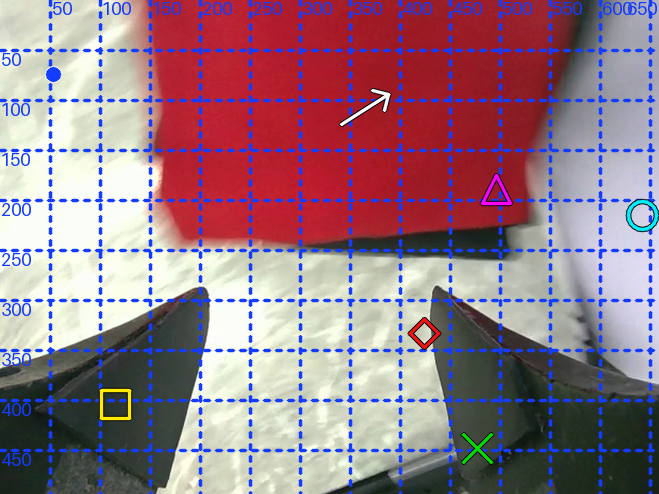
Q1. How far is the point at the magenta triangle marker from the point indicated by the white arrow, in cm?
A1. The direct distance between the point at the magenta triangle marker and the point indicated by the white arrow works out to 10.0 cm.

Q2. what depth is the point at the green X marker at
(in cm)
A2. Measured from the camera, the point at the green X marker is 9.9 cm away.

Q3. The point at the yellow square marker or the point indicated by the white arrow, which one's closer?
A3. Depth-wise, of the point indicated by the white arrow and the point at the yellow square marker, the nearer is the point at the yellow square marker.

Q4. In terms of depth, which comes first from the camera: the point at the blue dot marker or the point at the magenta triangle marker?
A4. The point at the blue dot marker and the point at the magenta triangle marker differ in depth, and the closer of them is the point at the magenta triangle marker.

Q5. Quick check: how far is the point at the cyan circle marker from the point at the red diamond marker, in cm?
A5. A string stretched from the point at the cyan circle marker to the point at the red diamond marker would measure 20.5 cm.

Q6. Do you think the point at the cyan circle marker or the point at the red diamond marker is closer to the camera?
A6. Comparing how far the point at the cyan circle marker and the point at the red diamond marker are from the camera, the nearer is the point at the cyan circle marker.

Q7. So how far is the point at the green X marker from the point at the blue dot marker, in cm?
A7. The 3D distance between the point at the green X marker and the point at the blue dot marker comes to 40.0 cm.

